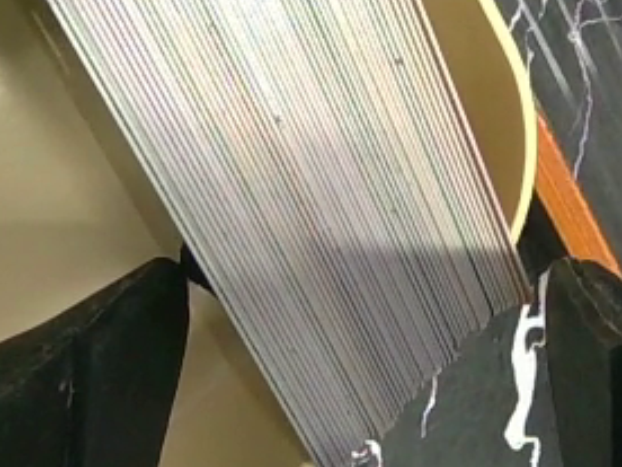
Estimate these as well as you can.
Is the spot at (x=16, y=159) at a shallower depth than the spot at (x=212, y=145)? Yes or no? no
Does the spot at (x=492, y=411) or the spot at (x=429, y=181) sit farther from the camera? the spot at (x=492, y=411)
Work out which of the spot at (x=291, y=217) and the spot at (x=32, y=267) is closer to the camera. the spot at (x=291, y=217)
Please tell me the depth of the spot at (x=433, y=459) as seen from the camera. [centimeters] 22.9 centimeters
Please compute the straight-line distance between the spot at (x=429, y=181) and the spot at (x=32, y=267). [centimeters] 7.6 centimeters
